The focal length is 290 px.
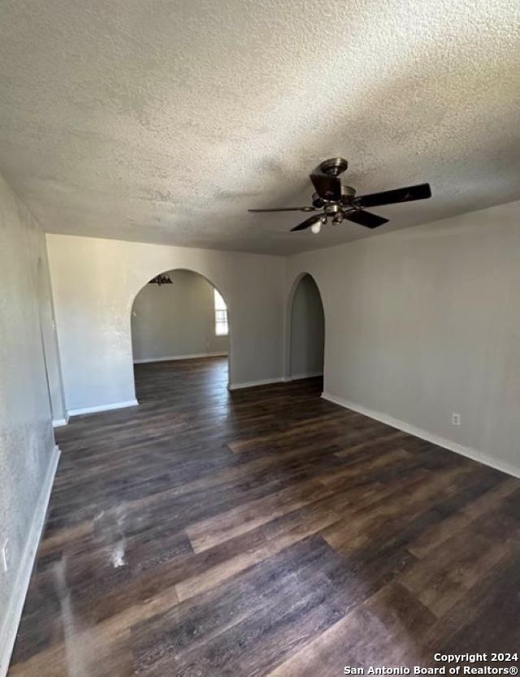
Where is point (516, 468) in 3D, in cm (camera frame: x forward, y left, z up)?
(270, -237, -121)

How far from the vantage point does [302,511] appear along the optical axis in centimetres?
224

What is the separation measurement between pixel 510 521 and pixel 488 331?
64.0 inches

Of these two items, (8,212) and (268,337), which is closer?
(8,212)

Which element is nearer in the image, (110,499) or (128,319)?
(110,499)

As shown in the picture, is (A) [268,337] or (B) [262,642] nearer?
(B) [262,642]

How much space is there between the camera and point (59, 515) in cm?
222

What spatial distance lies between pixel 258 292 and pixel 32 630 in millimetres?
4699

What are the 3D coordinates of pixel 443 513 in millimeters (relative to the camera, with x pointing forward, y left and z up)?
(2221, -1395, -1334)

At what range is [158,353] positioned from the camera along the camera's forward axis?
7.86 m

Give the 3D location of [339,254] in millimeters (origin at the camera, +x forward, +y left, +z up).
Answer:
(4414, -1199, 1273)

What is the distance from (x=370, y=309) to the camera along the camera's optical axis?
13.2 feet

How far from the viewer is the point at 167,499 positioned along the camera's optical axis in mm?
2404

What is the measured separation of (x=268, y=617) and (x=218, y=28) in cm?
249

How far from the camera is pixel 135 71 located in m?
1.10

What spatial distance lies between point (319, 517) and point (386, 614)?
2.33 feet

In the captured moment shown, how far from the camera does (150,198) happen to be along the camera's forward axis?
2.46 meters

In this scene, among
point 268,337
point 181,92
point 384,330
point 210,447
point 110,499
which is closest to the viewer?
point 181,92

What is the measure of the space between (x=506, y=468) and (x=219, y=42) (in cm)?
376

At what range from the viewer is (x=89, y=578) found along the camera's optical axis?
1707mm

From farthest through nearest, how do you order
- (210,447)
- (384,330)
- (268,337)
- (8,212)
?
(268,337) → (384,330) → (210,447) → (8,212)

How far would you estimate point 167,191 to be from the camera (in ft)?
7.54

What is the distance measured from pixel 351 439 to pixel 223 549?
6.54 ft
